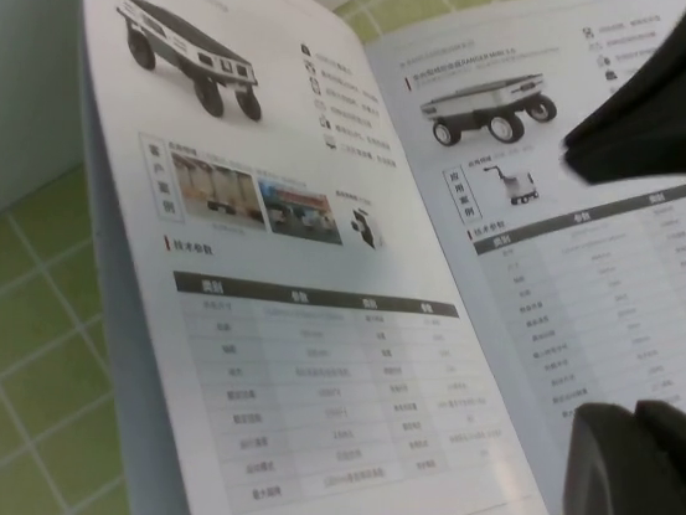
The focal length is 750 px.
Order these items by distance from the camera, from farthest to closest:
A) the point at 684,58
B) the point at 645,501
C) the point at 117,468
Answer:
the point at 117,468
the point at 684,58
the point at 645,501

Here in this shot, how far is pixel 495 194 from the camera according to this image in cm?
44.8

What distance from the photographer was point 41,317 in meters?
0.41

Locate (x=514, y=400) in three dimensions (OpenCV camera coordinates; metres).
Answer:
(0.090, 0.075, 0.396)

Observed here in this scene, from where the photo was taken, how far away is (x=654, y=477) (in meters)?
0.09

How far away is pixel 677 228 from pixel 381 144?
0.18 meters

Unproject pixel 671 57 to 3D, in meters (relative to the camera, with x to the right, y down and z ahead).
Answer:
(0.122, -0.074, 0.284)

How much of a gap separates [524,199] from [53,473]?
0.984 ft

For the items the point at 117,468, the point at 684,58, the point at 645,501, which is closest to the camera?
the point at 645,501

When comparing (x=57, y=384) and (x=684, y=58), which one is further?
(x=57, y=384)

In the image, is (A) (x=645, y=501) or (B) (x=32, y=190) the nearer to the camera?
(A) (x=645, y=501)

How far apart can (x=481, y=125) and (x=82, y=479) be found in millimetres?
305

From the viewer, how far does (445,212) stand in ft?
1.45

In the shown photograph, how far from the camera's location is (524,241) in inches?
17.10

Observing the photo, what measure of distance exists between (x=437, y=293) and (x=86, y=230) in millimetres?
206

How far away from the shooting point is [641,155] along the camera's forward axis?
0.30 m

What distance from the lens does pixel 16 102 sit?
37.2 cm

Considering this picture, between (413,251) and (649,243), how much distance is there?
14.0 centimetres

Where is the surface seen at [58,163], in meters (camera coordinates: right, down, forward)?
(-0.164, -0.054, 0.434)

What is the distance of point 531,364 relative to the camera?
40.4cm

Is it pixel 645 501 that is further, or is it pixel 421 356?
pixel 421 356

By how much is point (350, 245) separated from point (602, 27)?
0.857 feet

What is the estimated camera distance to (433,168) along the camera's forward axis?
45.5 centimetres
